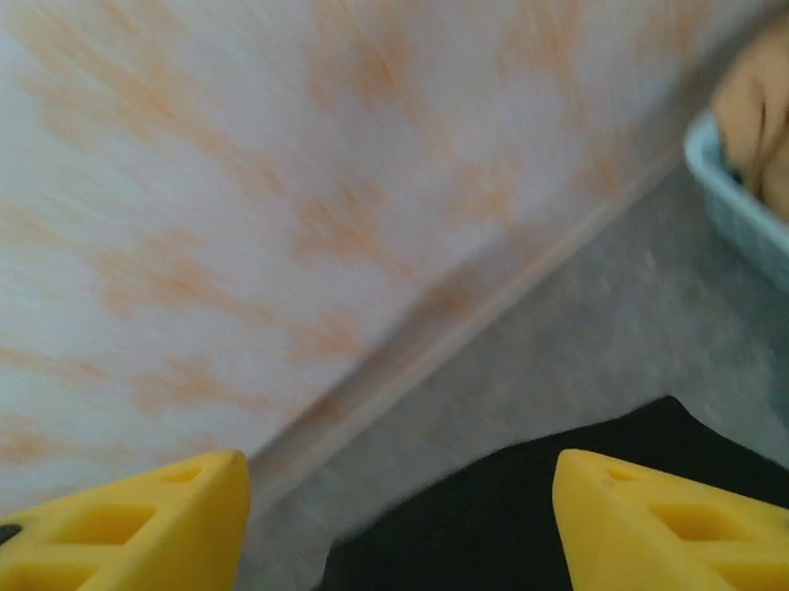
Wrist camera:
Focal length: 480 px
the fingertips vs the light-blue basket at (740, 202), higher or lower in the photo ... lower
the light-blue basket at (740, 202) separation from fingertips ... 9.0 inches
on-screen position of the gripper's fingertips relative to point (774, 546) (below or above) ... above
